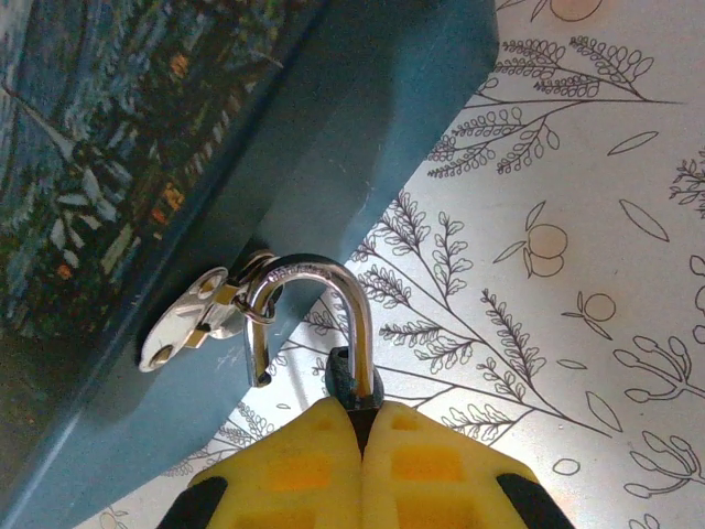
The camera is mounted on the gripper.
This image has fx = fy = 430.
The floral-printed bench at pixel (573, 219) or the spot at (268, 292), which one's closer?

That's the spot at (268, 292).

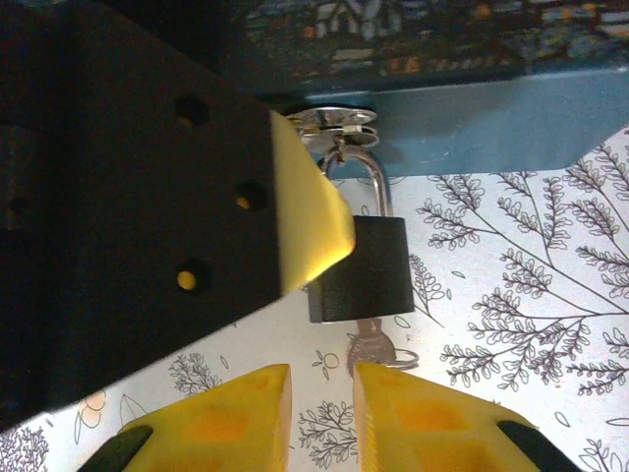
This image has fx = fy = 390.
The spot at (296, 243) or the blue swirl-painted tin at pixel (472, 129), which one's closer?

That's the spot at (296, 243).

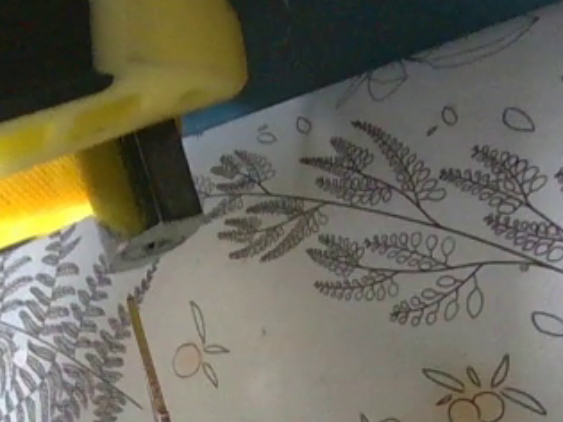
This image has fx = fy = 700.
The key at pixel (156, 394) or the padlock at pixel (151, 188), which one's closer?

That's the padlock.

